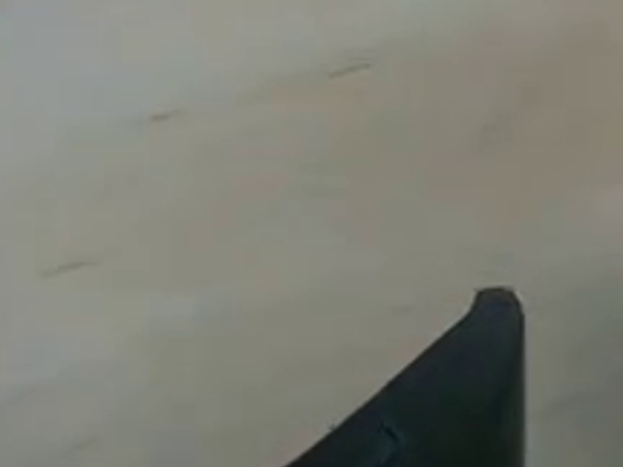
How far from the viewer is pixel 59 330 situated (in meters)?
0.154

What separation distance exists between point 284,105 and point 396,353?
4.2 centimetres

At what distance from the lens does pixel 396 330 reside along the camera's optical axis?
0.140 m

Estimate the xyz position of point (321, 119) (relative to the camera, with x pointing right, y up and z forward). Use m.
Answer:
(0.002, 0.018, 0.147)

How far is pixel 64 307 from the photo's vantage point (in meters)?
0.155

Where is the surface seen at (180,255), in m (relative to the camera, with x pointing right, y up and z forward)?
(-0.019, -0.003, 0.151)

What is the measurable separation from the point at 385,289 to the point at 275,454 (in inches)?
1.12

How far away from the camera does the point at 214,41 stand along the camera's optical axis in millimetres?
154

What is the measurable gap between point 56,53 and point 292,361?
6.4cm

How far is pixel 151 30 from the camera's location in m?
0.157

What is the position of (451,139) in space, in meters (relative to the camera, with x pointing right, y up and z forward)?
(0.021, 0.014, 0.141)

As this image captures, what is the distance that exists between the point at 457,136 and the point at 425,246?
0.057 ft

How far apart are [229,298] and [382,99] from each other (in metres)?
0.038

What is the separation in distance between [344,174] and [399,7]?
0.091ft

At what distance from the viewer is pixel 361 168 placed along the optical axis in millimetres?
144

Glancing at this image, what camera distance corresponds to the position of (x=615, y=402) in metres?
0.129

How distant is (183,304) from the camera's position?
0.149 meters

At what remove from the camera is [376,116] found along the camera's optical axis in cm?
14.5
